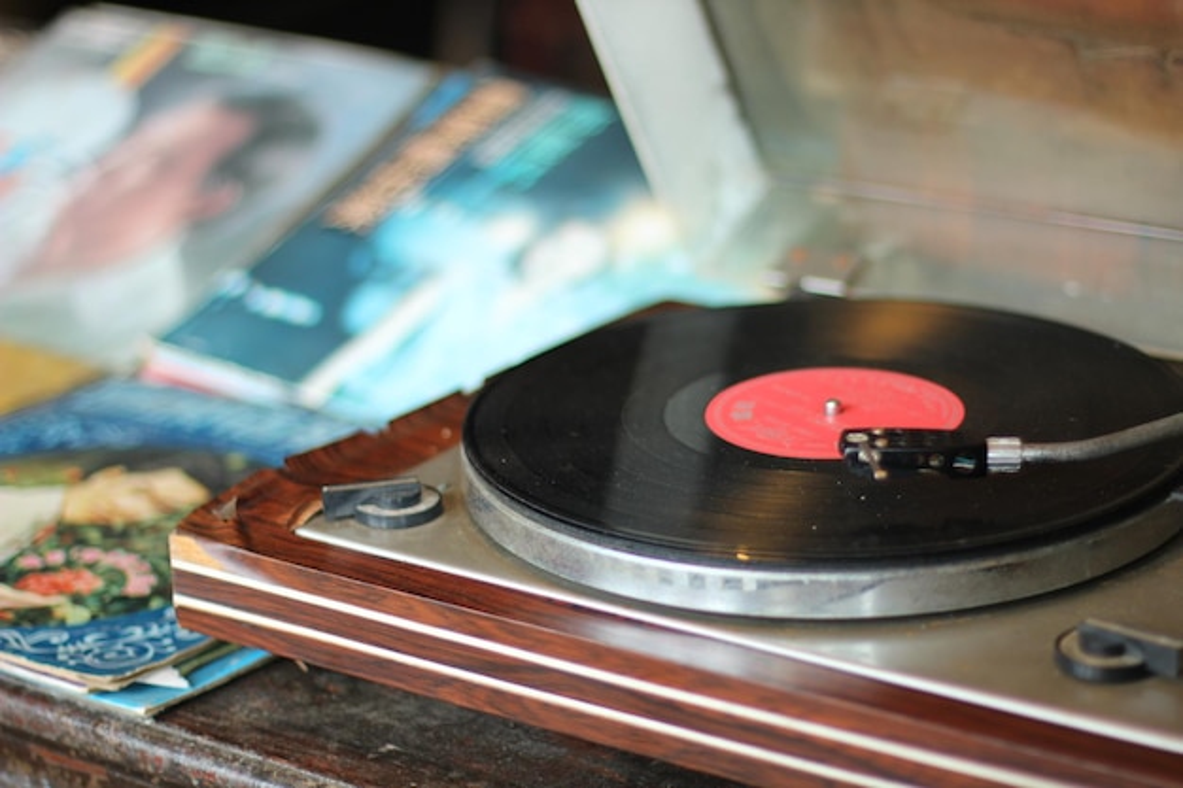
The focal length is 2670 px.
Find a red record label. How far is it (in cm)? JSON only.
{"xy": [826, 409], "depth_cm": 108.2}
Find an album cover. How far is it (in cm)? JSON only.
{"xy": [446, 257], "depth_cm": 151.9}
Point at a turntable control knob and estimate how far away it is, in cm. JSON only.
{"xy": [384, 503], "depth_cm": 103.5}
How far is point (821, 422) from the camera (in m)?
1.077
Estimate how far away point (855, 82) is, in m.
1.348
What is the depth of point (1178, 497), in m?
0.996
